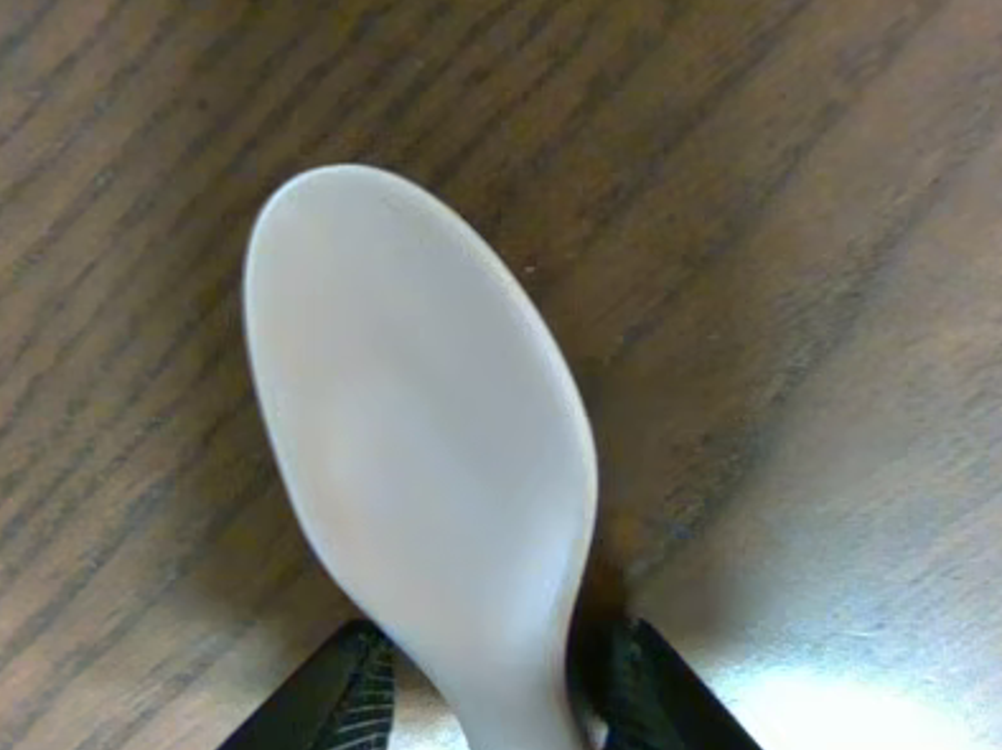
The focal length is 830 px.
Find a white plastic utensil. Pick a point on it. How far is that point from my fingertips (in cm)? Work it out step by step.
Where the fingertips would meet: pixel (491, 685), depth: about 9.5 cm
White plastic utensil: pixel (425, 413), depth: about 8.7 cm
Forward = object depth - fingertip depth = 8.7 - 9.5 = -0.8 cm
Right of the fingertips: about -0.7 cm
Down from the fingertips: about -3.2 cm
Distance = sqrt(forward^2 + right^2 + down^2) = sqrt((-0.8)^2 + (-0.7)^2 + (-3.2)^2) = 3.4 cm
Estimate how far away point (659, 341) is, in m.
0.09
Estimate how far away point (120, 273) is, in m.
0.10
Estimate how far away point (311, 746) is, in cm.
7.1
